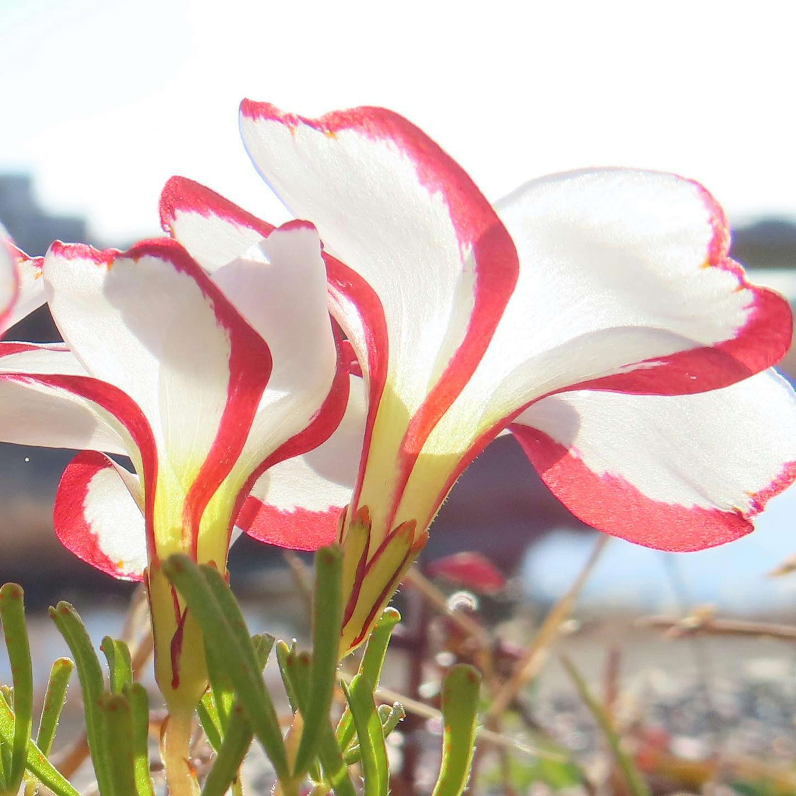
**Question:** The white petal at column 161, row 345 — depth?
[a] 10.8 cm [b] 3.7 cm [c] 2.2 cm [d] 6.3 cm
**Answer:** d

**Question:** The green succulent leaf at column 233, row 646 — depth?
[a] 5.8 cm [b] 3.3 cm
**Answer:** a

**Question:** The curled petal at column 396, row 259 — depth?
[a] 3.0 cm [b] 14.0 cm [c] 6.5 cm
**Answer:** c

**Question:** The narrow green leaf at column 322, row 649 — depth?
[a] 6.0 cm [b] 2.9 cm
**Answer:** a

